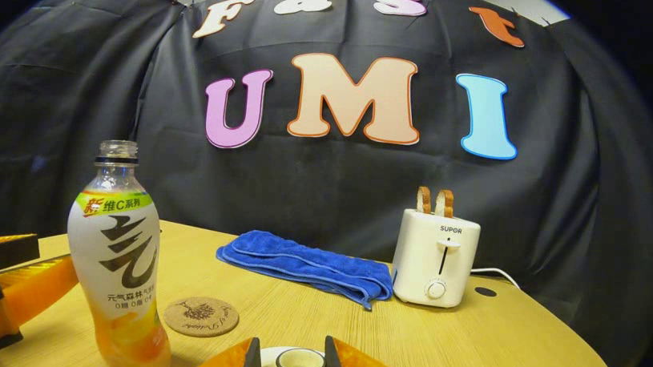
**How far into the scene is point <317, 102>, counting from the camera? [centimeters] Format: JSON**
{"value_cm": 77.2}

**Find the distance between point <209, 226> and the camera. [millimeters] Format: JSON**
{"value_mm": 806}

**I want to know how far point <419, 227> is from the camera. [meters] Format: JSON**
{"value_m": 0.393}

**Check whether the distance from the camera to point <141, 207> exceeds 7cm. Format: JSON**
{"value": true}

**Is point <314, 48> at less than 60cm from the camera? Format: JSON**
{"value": false}

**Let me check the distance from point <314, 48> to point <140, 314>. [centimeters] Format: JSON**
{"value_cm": 95.5}

